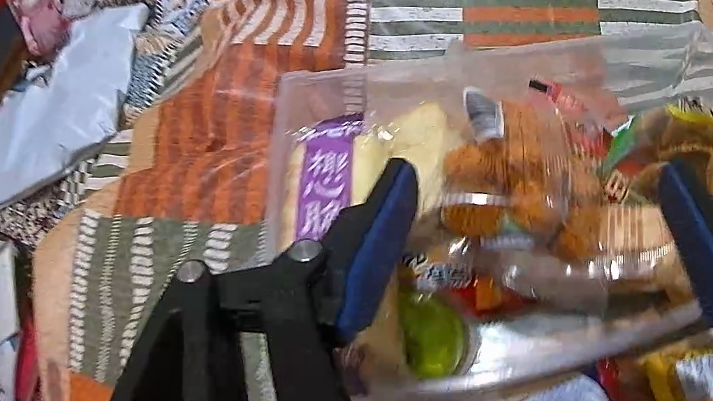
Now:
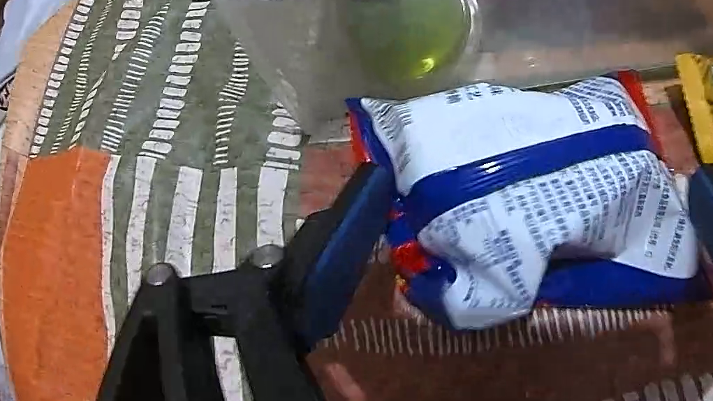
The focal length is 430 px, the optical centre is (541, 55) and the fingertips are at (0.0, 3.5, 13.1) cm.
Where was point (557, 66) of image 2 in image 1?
[549, 371]
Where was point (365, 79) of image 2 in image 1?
[397, 383]
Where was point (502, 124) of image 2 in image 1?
out of view
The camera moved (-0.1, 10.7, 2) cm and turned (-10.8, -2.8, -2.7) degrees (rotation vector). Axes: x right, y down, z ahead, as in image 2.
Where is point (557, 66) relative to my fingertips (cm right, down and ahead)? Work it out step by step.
Match in image 1: (549, 371)
Lens distortion: too large to triangulate
Estimated depth ≈ 16.1 cm
Right of the camera = (x − centre x) × depth / focal length = (557 − 541) × 16.1 / 430 = 0.6 cm
Down from the camera = (y − centre y) × depth / focal length = (66 − 55) × 16.1 / 430 = 0.4 cm
From the fingertips = (right, down, depth) − fingertips = (0.6, 0.4, 16.1) − (0.0, 3.5, 13.1) = (0.6, -3.1, 3.0) cm
Would the fingertips close on that exact spot? no
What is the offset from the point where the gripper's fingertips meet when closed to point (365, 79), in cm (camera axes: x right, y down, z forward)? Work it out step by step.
Match in image 1: (397, 383)
Lens distortion: too large to triangulate
Estimated depth ≈ 13.8 cm
Right of the camera ≈ -6.0 cm
Down from the camera ≈ 0.9 cm
From the fingertips = (right, down, depth) − fingertips = (-6.0, 0.9, 13.8) − (0.0, 3.5, 13.1) = (-6.0, -2.6, 0.7) cm
Would the fingertips close on that exact spot? no
